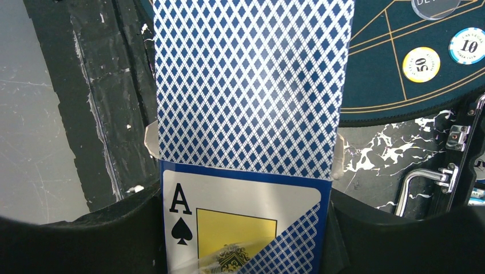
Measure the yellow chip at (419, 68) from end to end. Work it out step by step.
Physical span ≈ 4.1 cm
Edges: (413, 81), (429, 48)
Apparent span = √((429 − 413)² + (81 − 48)²) = 37 px
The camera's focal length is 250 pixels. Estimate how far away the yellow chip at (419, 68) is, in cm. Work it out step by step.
Depth = focal length × physical span / apparent span = 250 × 4.1 / 37 = 27.7 cm
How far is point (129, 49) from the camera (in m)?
0.34
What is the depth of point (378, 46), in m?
0.29
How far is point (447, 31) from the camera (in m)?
0.28
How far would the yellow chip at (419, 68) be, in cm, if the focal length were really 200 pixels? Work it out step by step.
Depth = focal length × physical span / apparent span = 200 × 4.1 / 37 = 22.2 cm
